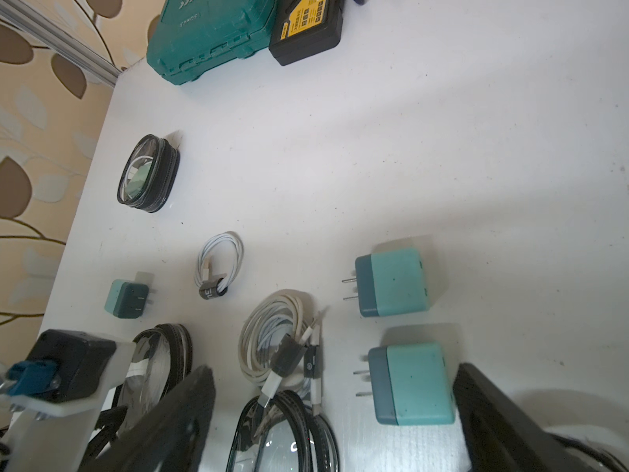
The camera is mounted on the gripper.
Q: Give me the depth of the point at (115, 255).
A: 44.5 centimeters
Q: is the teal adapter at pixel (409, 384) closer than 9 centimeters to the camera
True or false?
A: false
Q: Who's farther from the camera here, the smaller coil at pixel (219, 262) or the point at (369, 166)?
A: the smaller coil at pixel (219, 262)
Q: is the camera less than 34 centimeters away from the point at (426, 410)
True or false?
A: true
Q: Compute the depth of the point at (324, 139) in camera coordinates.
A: 27.9 centimeters
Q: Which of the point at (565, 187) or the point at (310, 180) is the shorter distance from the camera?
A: the point at (565, 187)
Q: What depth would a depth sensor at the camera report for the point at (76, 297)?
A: 47.6 centimeters
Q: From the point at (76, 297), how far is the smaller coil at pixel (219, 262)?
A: 34.4 centimeters
